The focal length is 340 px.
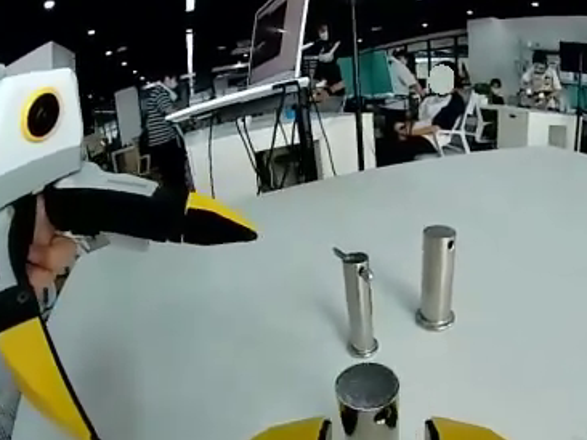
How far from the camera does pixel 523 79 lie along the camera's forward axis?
3.523 metres

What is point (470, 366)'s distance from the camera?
158 millimetres

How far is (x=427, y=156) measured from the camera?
2.274m

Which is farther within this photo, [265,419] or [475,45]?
[475,45]

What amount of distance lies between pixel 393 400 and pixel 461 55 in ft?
20.364

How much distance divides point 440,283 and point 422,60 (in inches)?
228.05

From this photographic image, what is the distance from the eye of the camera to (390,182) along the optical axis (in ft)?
1.698

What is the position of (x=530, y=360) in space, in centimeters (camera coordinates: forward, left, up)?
(14.8, -13.4, -7.8)

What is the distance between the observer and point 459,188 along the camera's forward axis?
1.490ft

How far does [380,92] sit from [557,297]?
1.680 metres

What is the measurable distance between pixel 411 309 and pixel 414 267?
59 mm

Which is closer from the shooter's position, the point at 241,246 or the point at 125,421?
the point at 125,421

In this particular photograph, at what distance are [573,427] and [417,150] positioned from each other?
2415 millimetres

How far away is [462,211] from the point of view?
0.374m

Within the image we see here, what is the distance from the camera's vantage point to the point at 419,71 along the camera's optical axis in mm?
4747

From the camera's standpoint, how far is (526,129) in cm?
258.2

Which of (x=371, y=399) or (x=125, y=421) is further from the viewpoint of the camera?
(x=125, y=421)

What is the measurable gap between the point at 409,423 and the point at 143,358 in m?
0.185

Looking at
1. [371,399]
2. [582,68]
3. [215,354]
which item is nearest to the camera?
[371,399]

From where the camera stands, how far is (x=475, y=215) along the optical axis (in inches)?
13.90

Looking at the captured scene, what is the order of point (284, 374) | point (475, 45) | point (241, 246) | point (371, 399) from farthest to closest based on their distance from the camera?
point (475, 45), point (241, 246), point (284, 374), point (371, 399)

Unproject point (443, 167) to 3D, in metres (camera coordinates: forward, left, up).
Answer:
(0.583, -0.272, 0.104)

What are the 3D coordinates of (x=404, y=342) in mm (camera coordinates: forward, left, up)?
(189, -67, -74)
